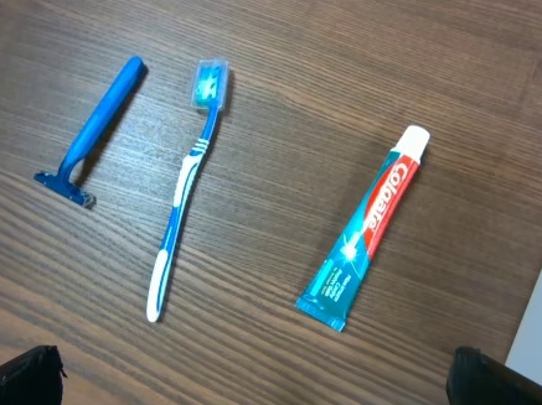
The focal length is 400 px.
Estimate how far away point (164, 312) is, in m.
0.278
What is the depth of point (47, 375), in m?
0.090
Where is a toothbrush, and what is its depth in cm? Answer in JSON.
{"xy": [208, 97], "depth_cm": 28.0}
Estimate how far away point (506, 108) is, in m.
0.283
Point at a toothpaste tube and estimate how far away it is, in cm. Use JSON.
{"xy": [326, 297], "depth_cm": 26.4}
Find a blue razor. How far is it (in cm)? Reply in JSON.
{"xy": [53, 180], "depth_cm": 27.8}
